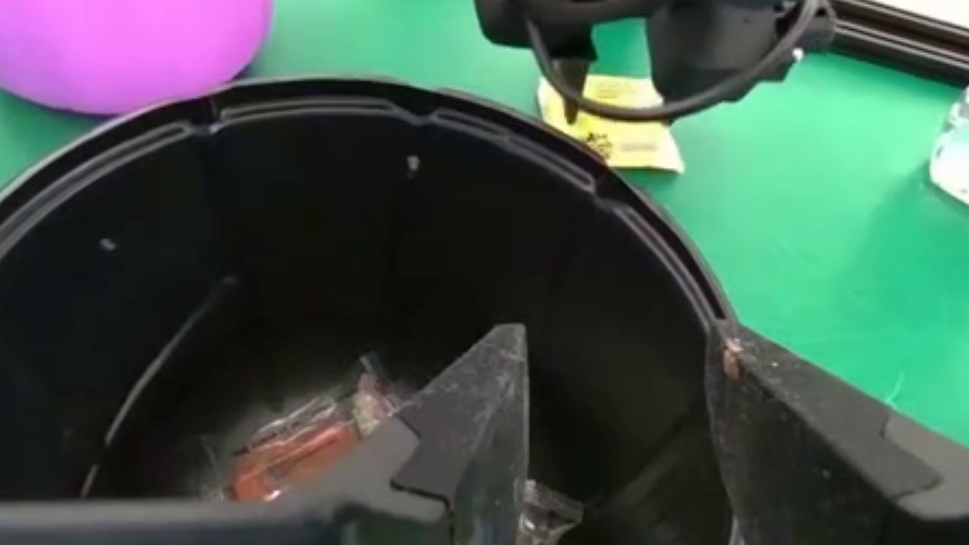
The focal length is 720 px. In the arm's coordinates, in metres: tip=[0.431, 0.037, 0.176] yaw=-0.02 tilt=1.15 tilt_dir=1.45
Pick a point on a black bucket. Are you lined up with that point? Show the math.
Black bucket: at (292, 226)
Where the gripper would land if lowered vertically: below the image
Error right in the image ~ -0.073 m
Error up in the image ~ 0.089 m
Image right, in the arm's axes = (cos(yaw), sin(yaw)) = (cos(-0.02), sin(-0.02)) = (1.000, -0.020)
Image up, in the arm's axes = (-sin(yaw), cos(yaw)) = (0.020, 1.000)
Move = error right * image right + error up * image up = -0.073 * (1.000, -0.020) + 0.089 * (0.020, 1.000) = (-0.071, 0.090) m
Target = tip + move = (0.431, 0.037) + (-0.071, 0.090) = (0.360, 0.127) m
Distance to move = sqrt((-0.071)**2 + 0.090**2) = 0.115 m
Lined up (within 0.02 m)? 0.115 >= 0.02, so no
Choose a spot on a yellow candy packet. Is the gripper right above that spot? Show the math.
Yellow candy packet: at (637, 145)
Where the gripper would land if lowered vertically: below the image
Error right in the image ~ 0.077 m
Error up in the image ~ 0.271 m
Image right, in the arm's axes = (cos(yaw), sin(yaw)) = (cos(-0.02), sin(-0.02)) = (1.000, -0.020)
Image up, in the arm's axes = (-sin(yaw), cos(yaw)) = (0.020, 1.000)
Move = error right * image right + error up * image up = 0.077 * (1.000, -0.020) + 0.271 * (0.020, 1.000) = (0.082, 0.269) m
Target = tip + move = (0.431, 0.037) + (0.082, 0.269) = (0.513, 0.306) m
Distance to move = sqrt(0.082**2 + 0.269**2) = 0.281 m
Lined up (within 0.02 m)? 0.281 >= 0.02, so no
